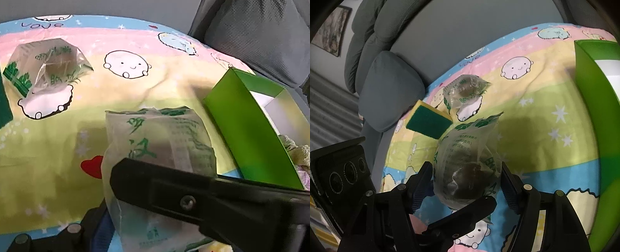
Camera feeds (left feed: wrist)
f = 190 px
Q: For this image, determine the depth of the open green box @ column 247, row 126.
A: roughly 22.4 centimeters
Q: For this image, determine the depth of the point at column 122, row 104.
A: roughly 24.0 centimeters
Q: For this image, determine the depth of the point at column 118, row 222.
A: roughly 8.2 centimeters
Q: For this image, determine the depth of the point at column 176, row 1.
A: roughly 49.3 centimeters
